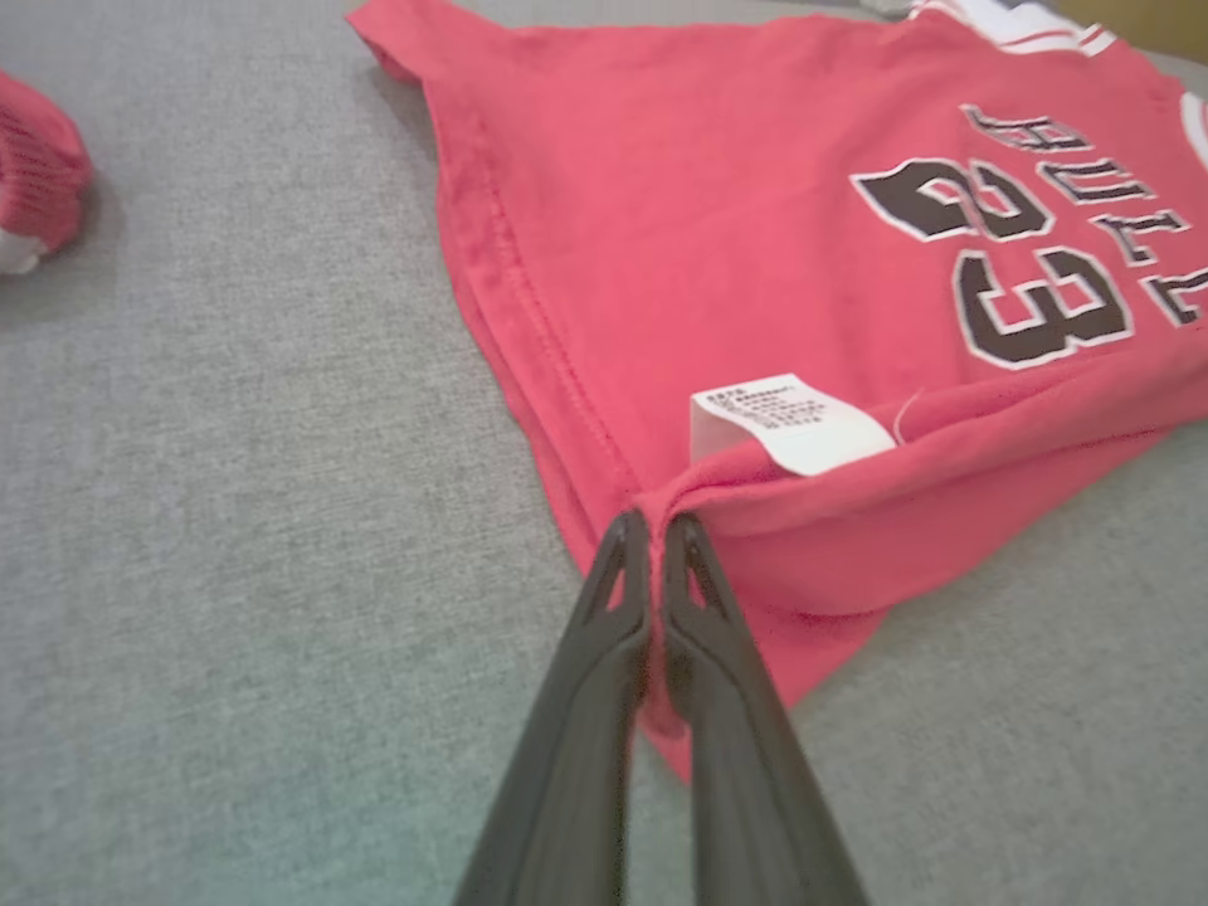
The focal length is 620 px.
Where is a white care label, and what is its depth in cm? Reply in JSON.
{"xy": [792, 427], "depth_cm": 11.6}
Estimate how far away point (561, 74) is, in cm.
20.9
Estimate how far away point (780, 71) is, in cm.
23.8
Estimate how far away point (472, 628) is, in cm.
12.3
